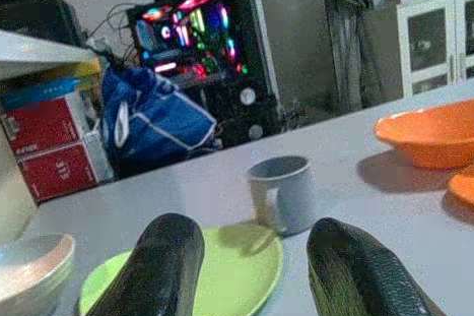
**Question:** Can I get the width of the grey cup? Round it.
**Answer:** roughly 0.07 metres

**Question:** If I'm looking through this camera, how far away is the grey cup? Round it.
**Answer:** roughly 0.47 metres

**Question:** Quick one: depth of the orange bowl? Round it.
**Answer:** roughly 0.65 metres

